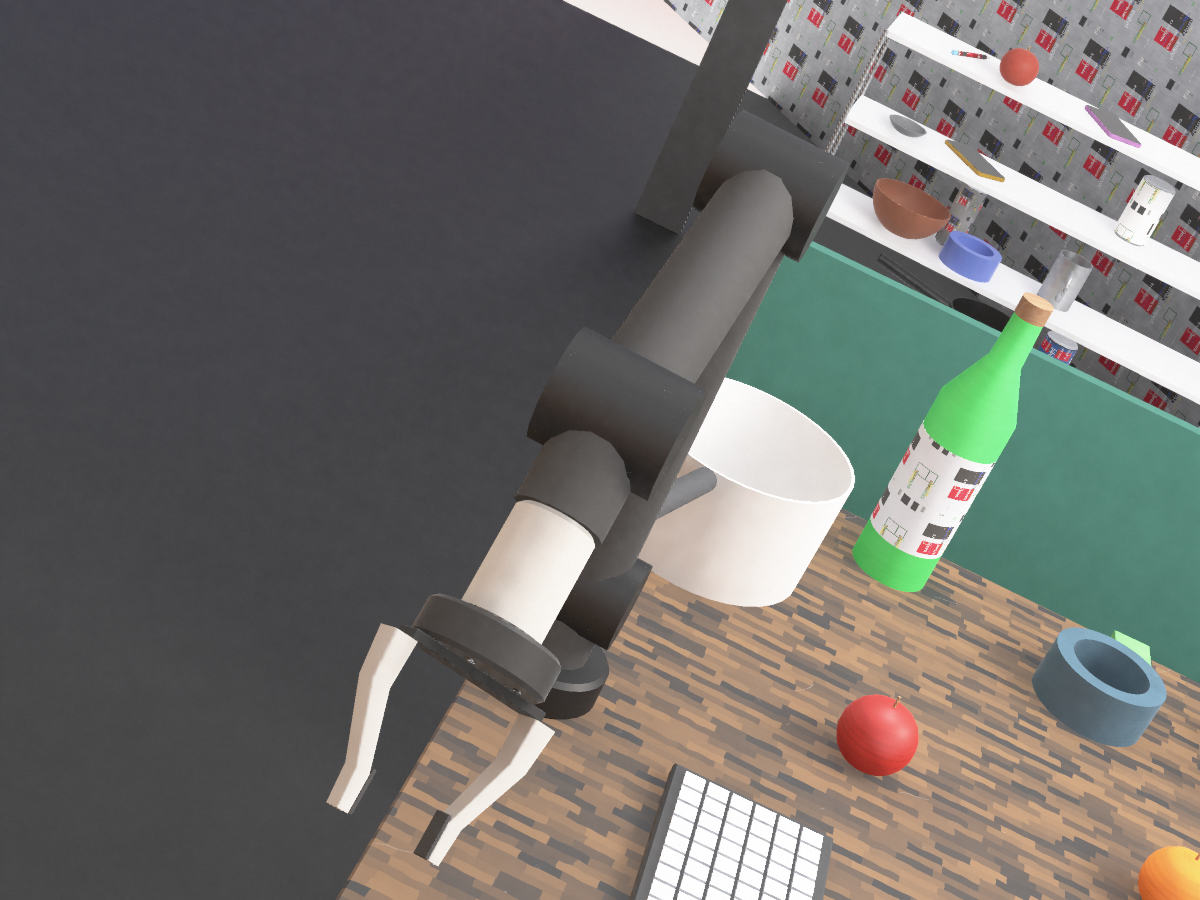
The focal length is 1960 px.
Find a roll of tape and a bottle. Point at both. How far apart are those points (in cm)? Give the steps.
Roll of tape: at (1098, 687), depth ≈ 173.5 cm
Bottle: at (949, 459), depth ≈ 178.2 cm
Offset across the image ≈ 23.6 cm
Depth offset = 178.2 - 173.5 = 4.7 cm
Total distance = sqrt(offset across the image^2 + depth offset^2) = sqrt(23.6^2 + 4.7^2) = 24.1 cm
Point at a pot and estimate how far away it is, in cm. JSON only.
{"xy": [740, 521], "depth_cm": 165.6}
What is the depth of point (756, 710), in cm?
157.8
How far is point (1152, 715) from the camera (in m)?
1.76
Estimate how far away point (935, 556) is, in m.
1.84
